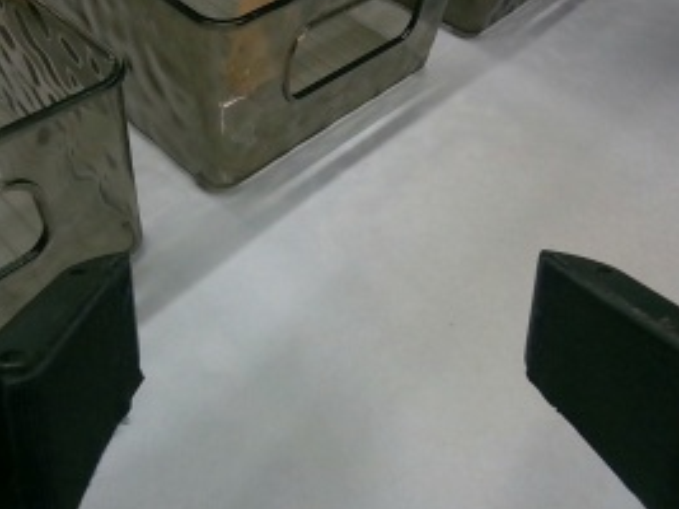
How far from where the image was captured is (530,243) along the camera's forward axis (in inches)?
9.23

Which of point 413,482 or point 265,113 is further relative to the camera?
point 265,113

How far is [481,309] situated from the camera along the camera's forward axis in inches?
8.27

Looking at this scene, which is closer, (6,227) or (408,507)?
(408,507)

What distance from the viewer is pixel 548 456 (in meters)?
0.18

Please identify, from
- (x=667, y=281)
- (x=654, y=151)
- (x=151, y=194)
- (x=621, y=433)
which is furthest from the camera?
(x=654, y=151)

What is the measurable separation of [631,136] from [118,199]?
253 mm

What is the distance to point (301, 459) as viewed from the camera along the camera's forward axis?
165mm

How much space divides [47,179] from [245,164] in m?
0.09

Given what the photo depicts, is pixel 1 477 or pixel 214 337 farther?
pixel 214 337

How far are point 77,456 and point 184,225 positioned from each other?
14.3 cm

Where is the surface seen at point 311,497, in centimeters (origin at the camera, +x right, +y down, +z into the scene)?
(-0.8, 7.0, 15.9)

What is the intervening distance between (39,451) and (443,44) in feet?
0.99

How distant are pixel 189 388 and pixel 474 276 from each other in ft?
0.38

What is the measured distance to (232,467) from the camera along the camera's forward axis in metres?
0.16

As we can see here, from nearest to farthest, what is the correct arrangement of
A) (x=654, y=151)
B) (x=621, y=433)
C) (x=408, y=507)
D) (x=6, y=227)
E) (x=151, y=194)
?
(x=621, y=433) < (x=408, y=507) < (x=6, y=227) < (x=151, y=194) < (x=654, y=151)

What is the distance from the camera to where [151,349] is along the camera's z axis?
17.5 cm

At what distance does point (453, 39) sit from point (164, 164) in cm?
18.8

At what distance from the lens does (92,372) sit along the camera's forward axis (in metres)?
0.08

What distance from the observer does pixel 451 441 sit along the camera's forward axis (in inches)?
6.98

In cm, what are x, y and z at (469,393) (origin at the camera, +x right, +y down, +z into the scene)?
(4.2, 4.6, 18.8)

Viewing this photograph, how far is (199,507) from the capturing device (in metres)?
0.15

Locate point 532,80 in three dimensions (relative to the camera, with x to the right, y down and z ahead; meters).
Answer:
(0.104, -0.095, 0.307)
